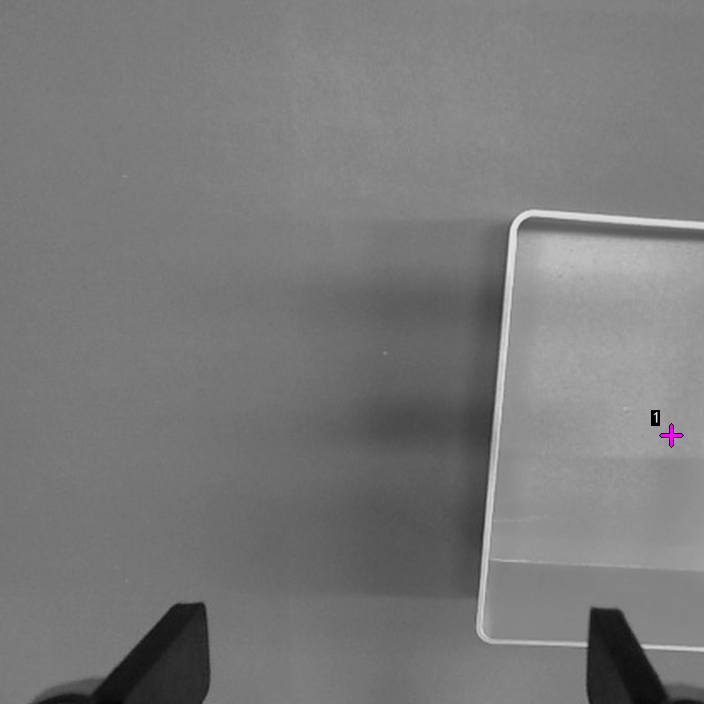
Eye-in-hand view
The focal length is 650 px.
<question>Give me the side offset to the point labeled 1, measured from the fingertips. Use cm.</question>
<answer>right by 21 cm</answer>
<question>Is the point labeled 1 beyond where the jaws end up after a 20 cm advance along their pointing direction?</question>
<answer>yes</answer>
